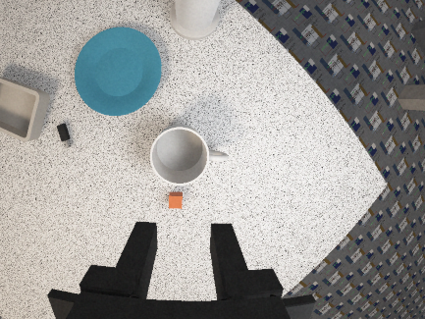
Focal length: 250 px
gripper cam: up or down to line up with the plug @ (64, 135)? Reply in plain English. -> Shift up, then it points at the plug @ (64, 135).
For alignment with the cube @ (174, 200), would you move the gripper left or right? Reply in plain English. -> Left, no doubt.
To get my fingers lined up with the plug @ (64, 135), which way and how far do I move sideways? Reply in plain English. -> About 23.1 cm left.
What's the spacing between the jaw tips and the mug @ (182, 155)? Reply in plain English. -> approx 29.8 cm
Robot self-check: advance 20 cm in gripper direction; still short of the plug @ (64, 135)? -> yes
